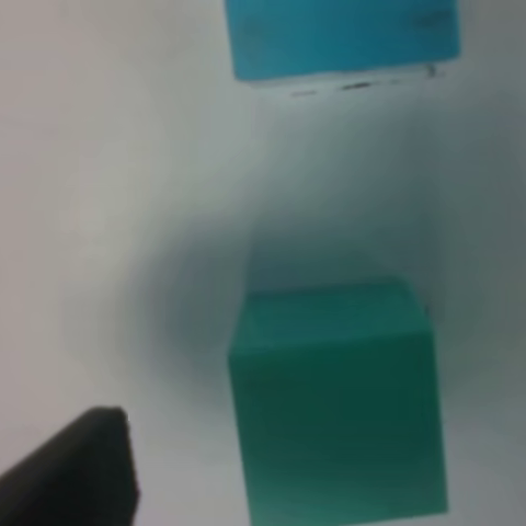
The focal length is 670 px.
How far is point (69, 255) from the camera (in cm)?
14.3
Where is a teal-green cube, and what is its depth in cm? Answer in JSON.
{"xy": [332, 366], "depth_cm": 12.0}
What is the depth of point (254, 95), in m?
0.139
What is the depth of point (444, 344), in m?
0.153
